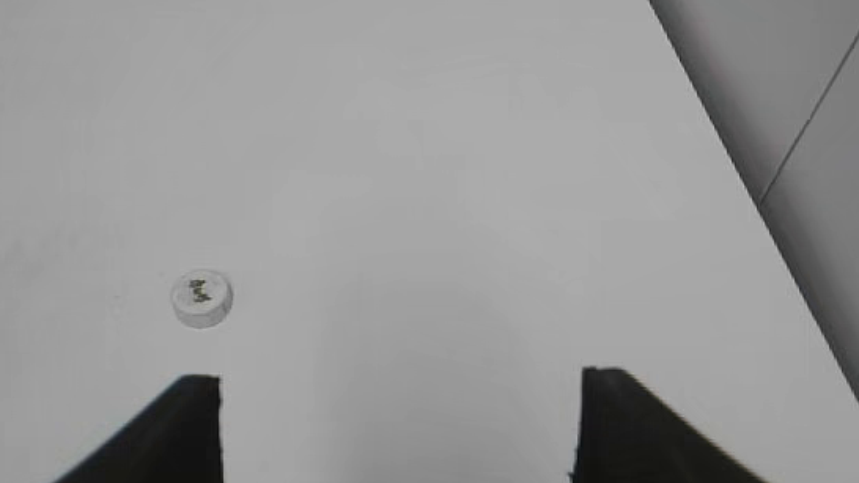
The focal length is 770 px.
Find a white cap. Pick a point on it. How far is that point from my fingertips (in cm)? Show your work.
Where the fingertips would meet: at (403, 428), depth ≈ 12.1 cm
White cap: at (203, 294), depth ≈ 39.7 cm
Ahead = object depth - fingertip depth = 39.7 - 12.1 = 27.6 cm
Right of the fingertips ≈ -10.5 cm
Down from the fingertips ≈ -1.1 cm
Straight-line distance = sqrt(ahead^2 + right^2 + down^2) = sqrt(27.6^2 + (-10.5)^2 + (-1.1)^2) = 29.6 cm
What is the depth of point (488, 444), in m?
0.37
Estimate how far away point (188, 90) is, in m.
0.50
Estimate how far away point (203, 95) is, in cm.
50.0
